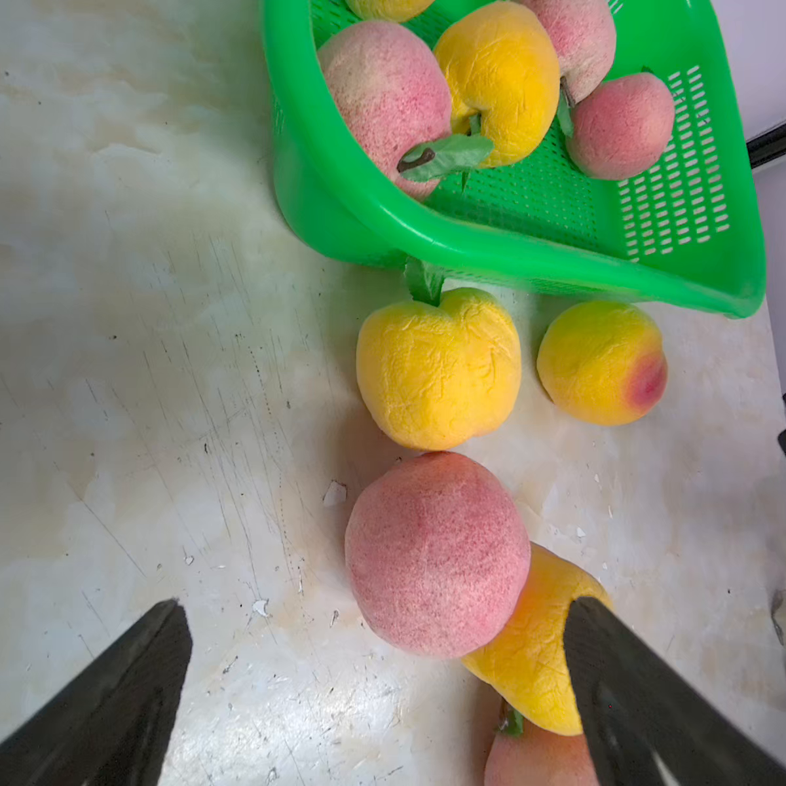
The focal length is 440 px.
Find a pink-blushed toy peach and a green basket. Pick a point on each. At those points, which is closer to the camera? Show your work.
Pink-blushed toy peach: pixel (439, 552), depth: about 16.2 cm
Green basket: pixel (661, 236), depth: about 35.8 cm
Comparison: 16.2 < 35.8
Closer to the camera: pink-blushed toy peach
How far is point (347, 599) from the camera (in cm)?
21.0
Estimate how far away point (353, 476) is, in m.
0.221
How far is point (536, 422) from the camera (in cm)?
30.3
